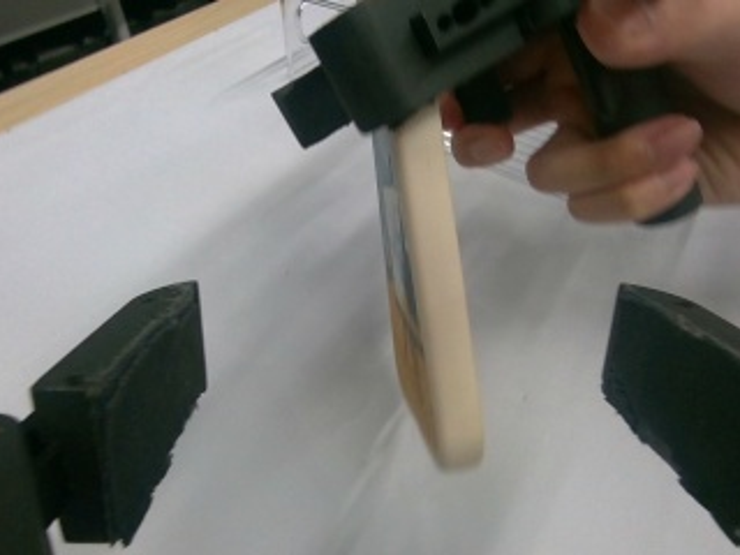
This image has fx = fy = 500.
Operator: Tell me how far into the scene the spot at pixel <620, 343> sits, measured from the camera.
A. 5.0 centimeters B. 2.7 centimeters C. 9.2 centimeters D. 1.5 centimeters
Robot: C.
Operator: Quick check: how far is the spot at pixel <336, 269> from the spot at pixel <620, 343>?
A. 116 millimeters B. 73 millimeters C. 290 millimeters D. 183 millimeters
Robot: D.
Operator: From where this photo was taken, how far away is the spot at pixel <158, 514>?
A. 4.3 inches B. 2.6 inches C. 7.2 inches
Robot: C.
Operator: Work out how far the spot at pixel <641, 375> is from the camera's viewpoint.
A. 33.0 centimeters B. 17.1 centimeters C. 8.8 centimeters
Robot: C.
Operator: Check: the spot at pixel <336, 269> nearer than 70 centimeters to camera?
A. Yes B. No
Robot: A.
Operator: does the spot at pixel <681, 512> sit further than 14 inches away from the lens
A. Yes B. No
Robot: B.
